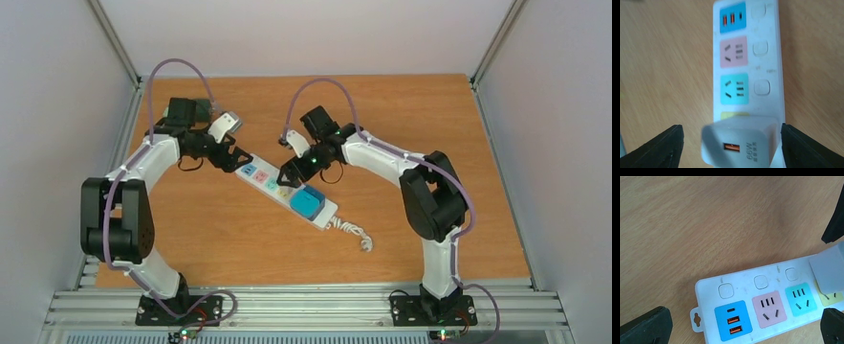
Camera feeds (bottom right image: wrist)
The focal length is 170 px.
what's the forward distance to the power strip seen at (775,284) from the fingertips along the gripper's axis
Estimated 9.6 cm.
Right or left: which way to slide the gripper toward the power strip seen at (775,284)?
Hmm, right.
